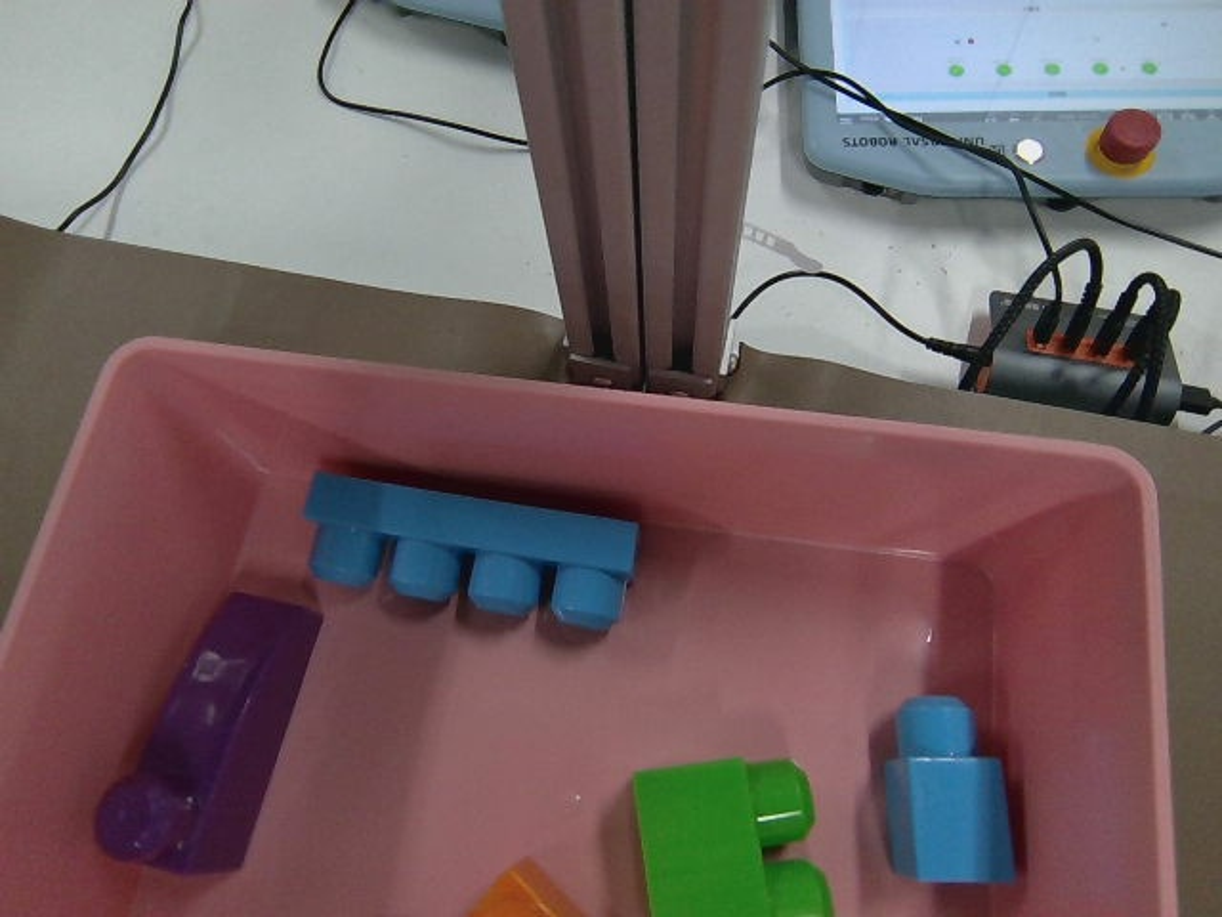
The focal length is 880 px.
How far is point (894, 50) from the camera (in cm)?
54.4
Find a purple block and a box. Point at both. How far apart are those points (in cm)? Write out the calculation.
Purple block: pixel (180, 816), depth ≈ 28.3 cm
Box: pixel (837, 568), depth ≈ 34.9 cm
Offset in the image plane ≈ 23.9 cm
Depth offset = 34.9 - 28.3 = 6.6 cm
Total distance = √(offset in the image plane² + depth offset²) = √(23.9² + 6.6²) = 24.8 cm
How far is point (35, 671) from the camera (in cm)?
26.3
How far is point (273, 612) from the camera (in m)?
0.326
